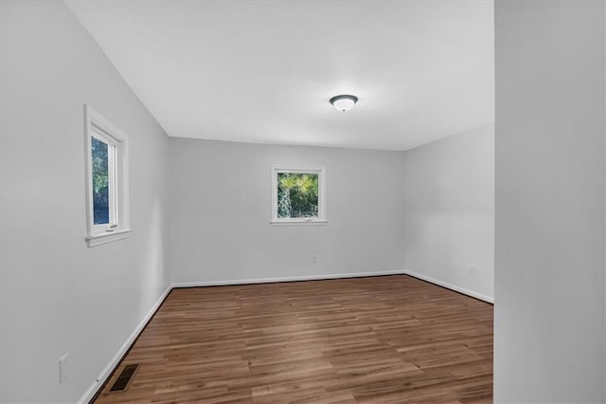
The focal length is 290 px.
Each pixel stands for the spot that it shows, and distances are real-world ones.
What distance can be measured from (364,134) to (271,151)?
166 centimetres

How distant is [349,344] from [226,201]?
3188 mm

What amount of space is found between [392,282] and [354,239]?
102 centimetres

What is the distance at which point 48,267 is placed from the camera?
1.49 meters

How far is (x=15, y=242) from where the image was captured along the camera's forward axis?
4.15 ft

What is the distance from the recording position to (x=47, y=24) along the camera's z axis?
1.50m

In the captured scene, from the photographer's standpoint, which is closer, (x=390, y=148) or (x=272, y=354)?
(x=272, y=354)

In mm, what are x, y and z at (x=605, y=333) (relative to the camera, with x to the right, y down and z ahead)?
(907, 393, 884)

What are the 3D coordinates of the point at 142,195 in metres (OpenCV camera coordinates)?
(-1.73, -0.07, 3.18)

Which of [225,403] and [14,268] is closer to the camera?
[14,268]

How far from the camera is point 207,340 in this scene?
2840 millimetres

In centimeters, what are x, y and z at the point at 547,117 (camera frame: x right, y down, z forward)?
(87, -30, 105)

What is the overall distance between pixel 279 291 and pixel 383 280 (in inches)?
77.9

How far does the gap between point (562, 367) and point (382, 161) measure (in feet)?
16.7

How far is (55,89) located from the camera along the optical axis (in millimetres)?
1573

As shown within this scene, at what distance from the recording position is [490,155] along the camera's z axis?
398cm

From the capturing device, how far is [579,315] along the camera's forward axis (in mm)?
950

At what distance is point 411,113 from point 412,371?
2.78 metres

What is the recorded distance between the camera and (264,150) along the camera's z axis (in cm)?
525

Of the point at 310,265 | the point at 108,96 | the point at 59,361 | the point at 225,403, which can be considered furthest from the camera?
the point at 310,265

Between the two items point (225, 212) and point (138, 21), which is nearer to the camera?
point (138, 21)

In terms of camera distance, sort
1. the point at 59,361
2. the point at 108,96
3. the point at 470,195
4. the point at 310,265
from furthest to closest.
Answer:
the point at 310,265
the point at 470,195
the point at 108,96
the point at 59,361

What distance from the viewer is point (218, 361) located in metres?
2.43
